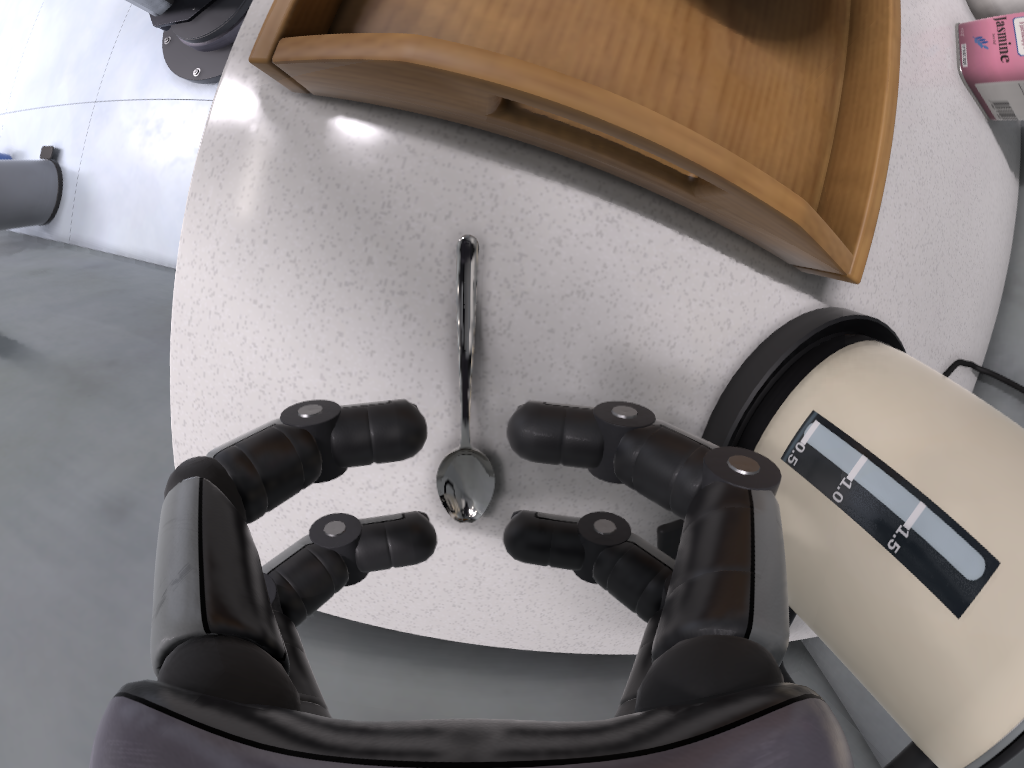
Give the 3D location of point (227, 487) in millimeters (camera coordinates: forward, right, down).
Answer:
(69, -56, 20)

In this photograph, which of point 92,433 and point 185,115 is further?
point 185,115

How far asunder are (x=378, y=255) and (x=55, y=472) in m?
0.42

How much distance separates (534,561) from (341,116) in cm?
18.8

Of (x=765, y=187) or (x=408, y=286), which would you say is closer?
(x=765, y=187)

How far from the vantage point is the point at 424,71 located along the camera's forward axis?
0.10m

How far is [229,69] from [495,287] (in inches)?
6.84

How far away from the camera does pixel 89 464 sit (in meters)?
0.27

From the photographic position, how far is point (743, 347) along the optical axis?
0.658ft

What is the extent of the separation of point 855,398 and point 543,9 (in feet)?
0.70

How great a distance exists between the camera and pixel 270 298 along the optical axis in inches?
6.79

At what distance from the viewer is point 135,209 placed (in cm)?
86.8

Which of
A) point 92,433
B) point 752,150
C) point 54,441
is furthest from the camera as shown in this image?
point 92,433

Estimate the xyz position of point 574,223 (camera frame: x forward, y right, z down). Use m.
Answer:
(0.174, 0.027, -0.069)

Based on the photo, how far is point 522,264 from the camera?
7.03 inches

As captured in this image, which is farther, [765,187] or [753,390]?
[753,390]

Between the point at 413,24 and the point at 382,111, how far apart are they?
1.64 inches

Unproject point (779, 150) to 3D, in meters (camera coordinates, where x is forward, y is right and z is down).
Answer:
(0.157, 0.131, -0.114)

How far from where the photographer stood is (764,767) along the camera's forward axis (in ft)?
0.07

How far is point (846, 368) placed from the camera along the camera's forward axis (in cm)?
15.8

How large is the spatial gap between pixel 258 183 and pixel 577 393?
0.18 metres

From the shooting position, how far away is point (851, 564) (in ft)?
0.38

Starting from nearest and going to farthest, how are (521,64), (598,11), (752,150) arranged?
(521,64) < (598,11) < (752,150)
